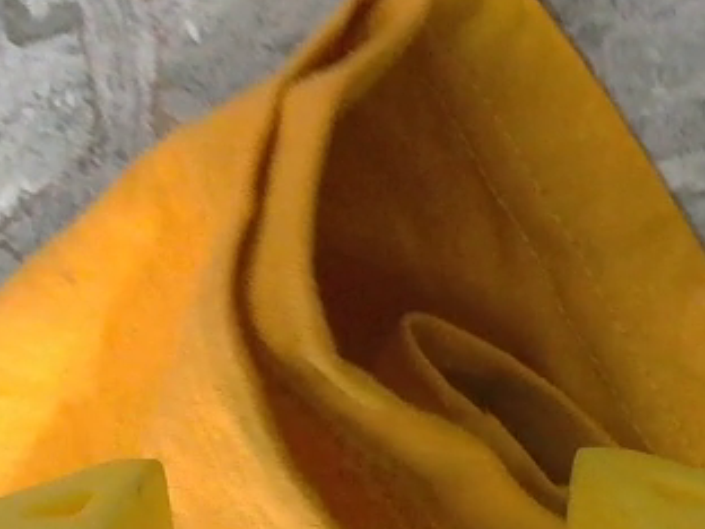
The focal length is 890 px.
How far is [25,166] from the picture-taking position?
0.633 feet

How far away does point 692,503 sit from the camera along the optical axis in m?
0.08

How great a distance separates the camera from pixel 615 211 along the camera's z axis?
119 mm

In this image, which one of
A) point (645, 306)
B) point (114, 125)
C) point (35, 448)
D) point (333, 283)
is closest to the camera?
point (645, 306)

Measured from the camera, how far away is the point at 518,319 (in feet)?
0.42

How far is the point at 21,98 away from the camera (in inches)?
7.39

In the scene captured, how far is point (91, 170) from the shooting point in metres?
0.18

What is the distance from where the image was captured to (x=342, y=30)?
12.3cm

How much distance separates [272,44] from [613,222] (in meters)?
0.06

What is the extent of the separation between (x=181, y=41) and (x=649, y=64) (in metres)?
0.08

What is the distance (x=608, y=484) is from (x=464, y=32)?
0.209 ft

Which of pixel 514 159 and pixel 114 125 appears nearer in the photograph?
pixel 514 159

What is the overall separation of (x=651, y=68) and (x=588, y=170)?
0.63 inches

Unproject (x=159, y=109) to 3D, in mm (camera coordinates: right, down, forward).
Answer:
(-37, -29, 166)

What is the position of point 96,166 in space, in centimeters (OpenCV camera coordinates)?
(-5.3, -2.0, 18.0)

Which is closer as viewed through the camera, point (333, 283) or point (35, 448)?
point (333, 283)

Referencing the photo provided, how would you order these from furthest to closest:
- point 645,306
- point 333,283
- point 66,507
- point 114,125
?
point 114,125 → point 333,283 → point 645,306 → point 66,507

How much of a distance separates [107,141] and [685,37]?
0.373 ft

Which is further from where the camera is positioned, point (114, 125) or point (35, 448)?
point (35, 448)

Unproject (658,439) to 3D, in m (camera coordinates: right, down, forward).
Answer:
(0.042, 0.024, 0.123)

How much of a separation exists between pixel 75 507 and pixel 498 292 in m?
0.07

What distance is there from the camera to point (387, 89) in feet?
0.43

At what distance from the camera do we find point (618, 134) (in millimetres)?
117
